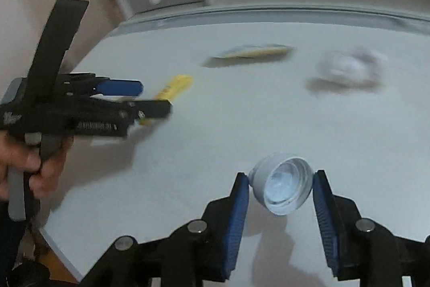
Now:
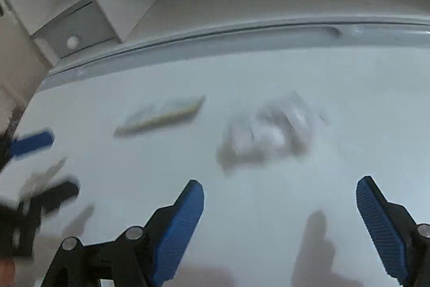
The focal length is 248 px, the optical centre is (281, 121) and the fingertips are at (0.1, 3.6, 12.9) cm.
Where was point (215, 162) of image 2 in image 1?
[302, 89]
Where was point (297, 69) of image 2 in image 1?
[369, 39]
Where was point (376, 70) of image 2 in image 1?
[429, 51]
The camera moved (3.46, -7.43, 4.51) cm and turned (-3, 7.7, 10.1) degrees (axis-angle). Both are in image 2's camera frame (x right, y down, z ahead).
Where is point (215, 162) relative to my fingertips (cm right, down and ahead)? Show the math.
In image 1: (302, 89)
Lens distortion: small
Without the rotation = (302, 89) rotated by (3, -7.7, -10.1) degrees = (262, 75)
Disparity in y = 75 − 162 = -87 px
Pixels from centre = 75 − 121 = -46 px
Depth = (focal length × move down − pixels from centre × move ahead) ÷ disparity = (248 × (-7.43) − (-46) × 4.51) ÷ (-87) = (-1842.64 − (-207.46)) ÷ (-87) = -1635.18 ÷ (-87) = 18.8 cm
Right of the camera ≈ -5.2 cm
Down from the camera ≈ 3.3 cm
From the fingertips = (right, down, depth) − fingertips = (-5.2, 3.3, 18.8) − (0.1, 3.6, 12.9) = (-5.3, -0.3, 5.9) cm
Is that point where the fingertips would close? no
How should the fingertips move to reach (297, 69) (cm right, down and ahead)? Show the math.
In image 1: (369, 39)
Lens distortion: too large to triangulate
Depth by eye ≈ 22.5 cm
Right of the camera = (x − centre x) × depth ÷ focal length = (297 − 281) × 22.5 ÷ 248 = 1.5 cm
Down from the camera = (y − centre y) × depth ÷ focal length = (69 − 121) × 22.5 ÷ 248 = -4.7 cm
From the fingertips = (right, down, depth) − fingertips = (1.5, -4.7, 22.5) − (0.1, 3.6, 12.9) = (1.4, -8.3, 9.6) cm
Is that point where the fingertips would close? no
